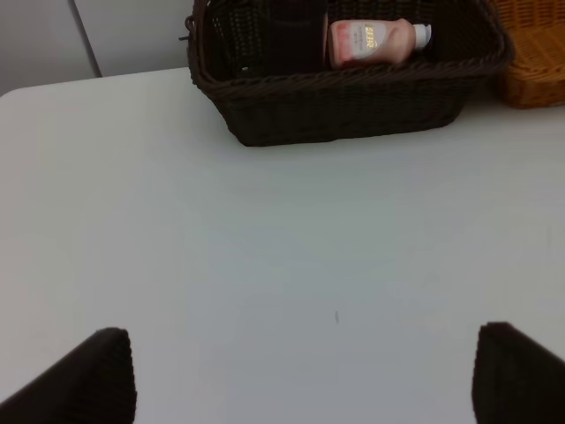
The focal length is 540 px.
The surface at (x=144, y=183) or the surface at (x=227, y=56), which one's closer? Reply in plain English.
Looks like the surface at (x=144, y=183).
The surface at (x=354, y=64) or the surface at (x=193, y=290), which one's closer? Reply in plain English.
Looks like the surface at (x=193, y=290).
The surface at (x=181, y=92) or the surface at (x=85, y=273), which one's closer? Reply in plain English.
Looks like the surface at (x=85, y=273).
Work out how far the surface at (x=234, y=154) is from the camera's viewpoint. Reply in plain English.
Looks like 18.2in.
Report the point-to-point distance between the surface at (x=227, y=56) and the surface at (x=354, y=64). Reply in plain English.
4.8in
